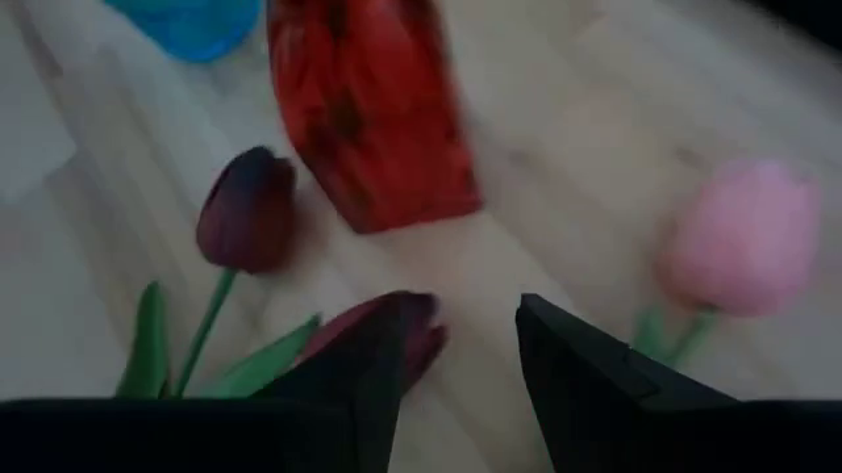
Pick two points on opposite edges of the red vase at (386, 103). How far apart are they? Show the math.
Real size: about 4.5 cm
Endpoints: (286, 128), (451, 88)
Size in pixels = sqrt((451 - 286)^2 + (128 - 88)^2) = 170 px
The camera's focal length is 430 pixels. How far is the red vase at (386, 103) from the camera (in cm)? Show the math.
Distance from the camera = focal length * real size / size in pixels = 430 * 4.5 / 170 = 11.4 cm
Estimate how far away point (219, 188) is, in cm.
15.2
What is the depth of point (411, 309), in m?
0.137
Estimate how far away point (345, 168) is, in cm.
12.7
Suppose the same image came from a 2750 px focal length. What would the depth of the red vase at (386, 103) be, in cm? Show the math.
Distance from the camera = focal length * real size / size in pixels = 2750 * 4.5 / 170 = 72.8 cm
